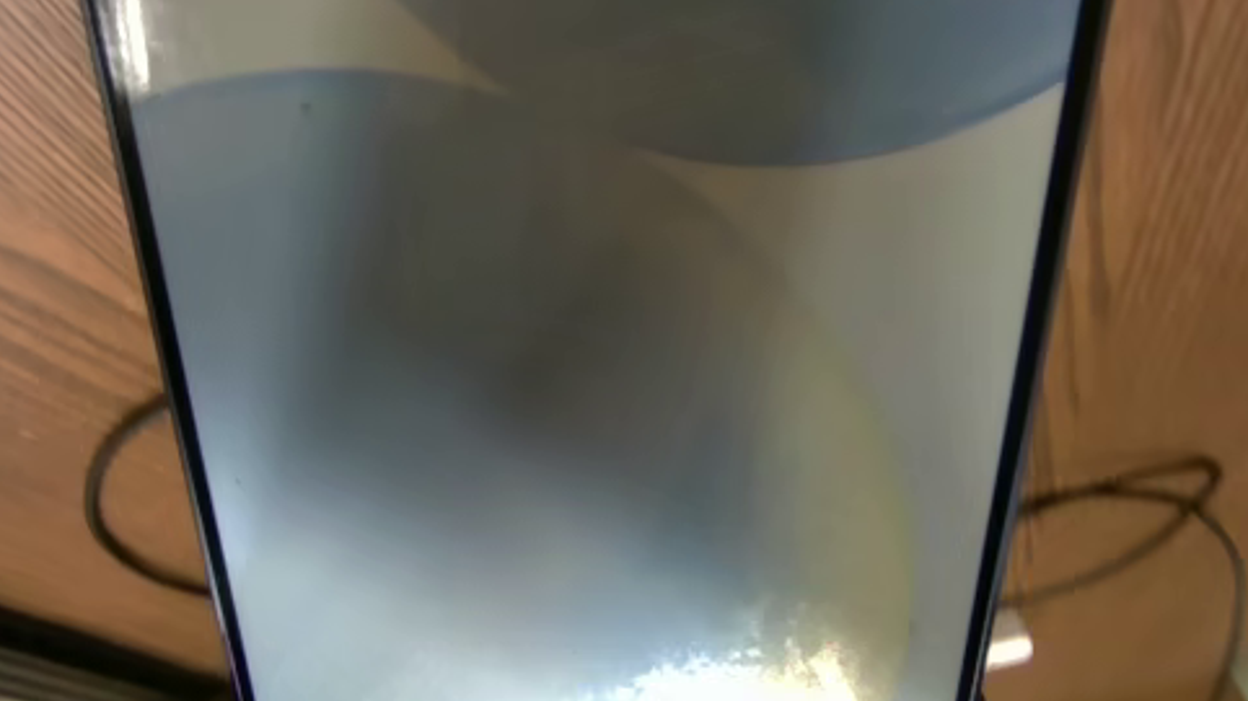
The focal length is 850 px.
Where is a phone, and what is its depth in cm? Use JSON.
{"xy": [599, 239], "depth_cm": 6.6}
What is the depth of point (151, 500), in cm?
32.9
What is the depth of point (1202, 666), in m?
0.830
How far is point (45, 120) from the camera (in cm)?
18.8
